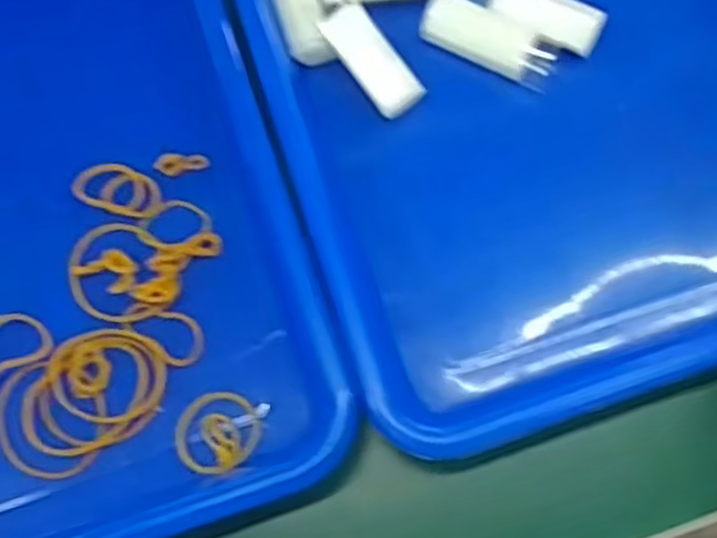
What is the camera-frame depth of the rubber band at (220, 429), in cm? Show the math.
Edges: (174, 434), (262, 434)
True size across the view ≈ 3.6 cm
Apparent size = 262 - 174 = 88 px
Focal length ≈ 780 px
Depth = focal length × true size / apparent size = 780 × 3.6 / 88 = 31.9 cm
